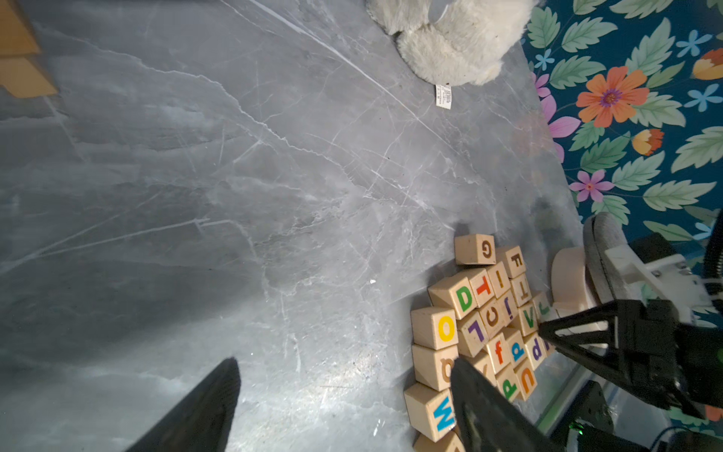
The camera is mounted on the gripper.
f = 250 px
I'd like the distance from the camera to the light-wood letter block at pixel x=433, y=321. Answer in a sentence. Measured from the camera, the light-wood letter block at pixel x=433, y=321 is 222 millimetres away.
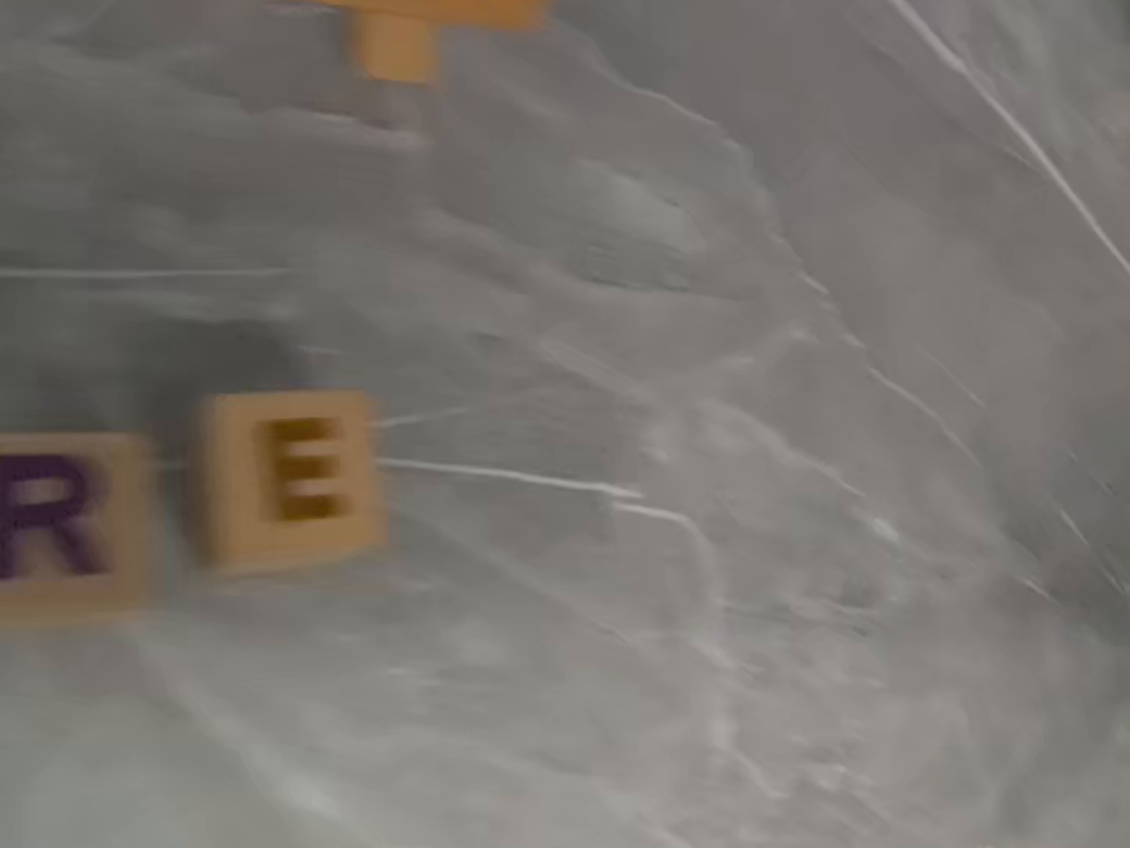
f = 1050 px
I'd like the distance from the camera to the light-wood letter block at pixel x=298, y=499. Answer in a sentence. Measured from the camera, the light-wood letter block at pixel x=298, y=499 is 199 millimetres away.
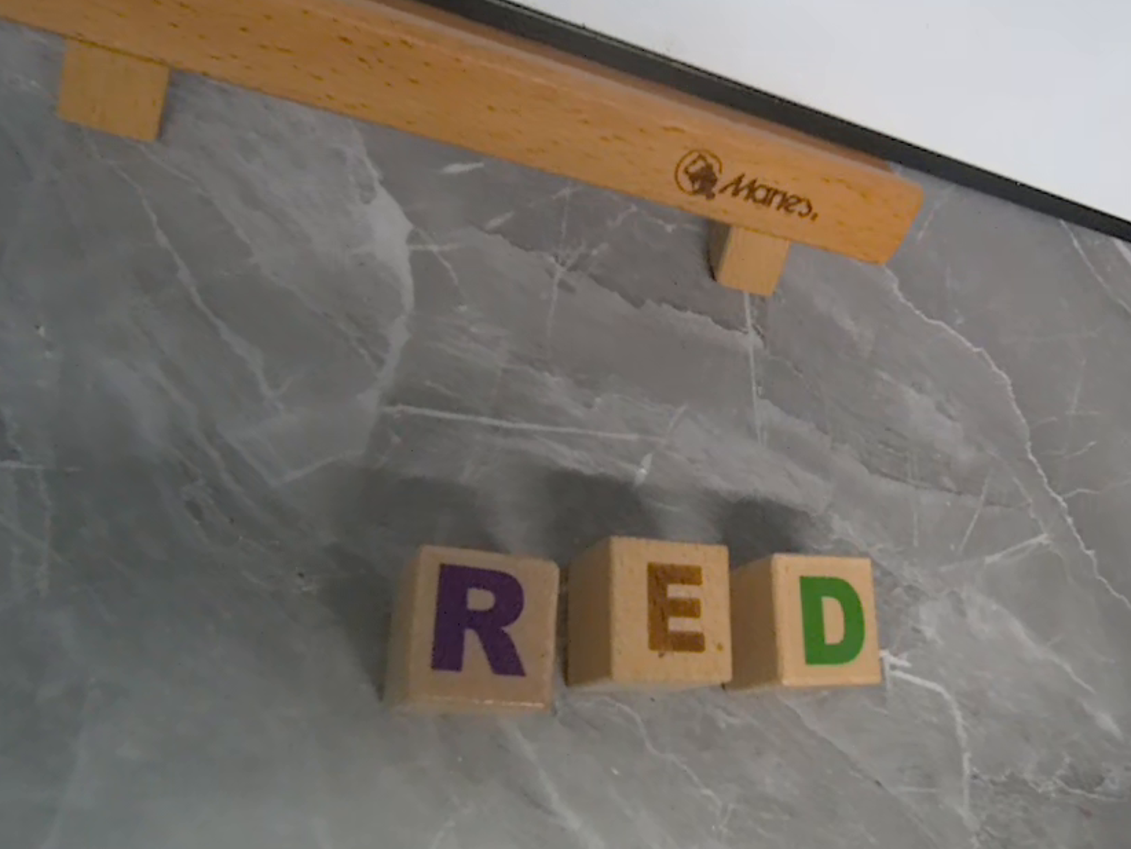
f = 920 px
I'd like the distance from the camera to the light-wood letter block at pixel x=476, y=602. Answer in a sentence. Measured from the camera, the light-wood letter block at pixel x=476, y=602 is 185 millimetres away.
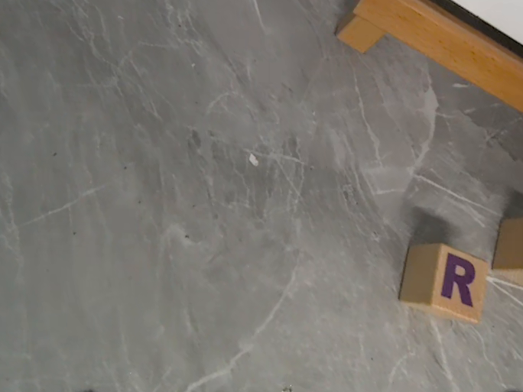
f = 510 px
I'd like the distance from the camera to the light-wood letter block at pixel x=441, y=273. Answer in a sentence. Measured from the camera, the light-wood letter block at pixel x=441, y=273 is 247 millimetres away.
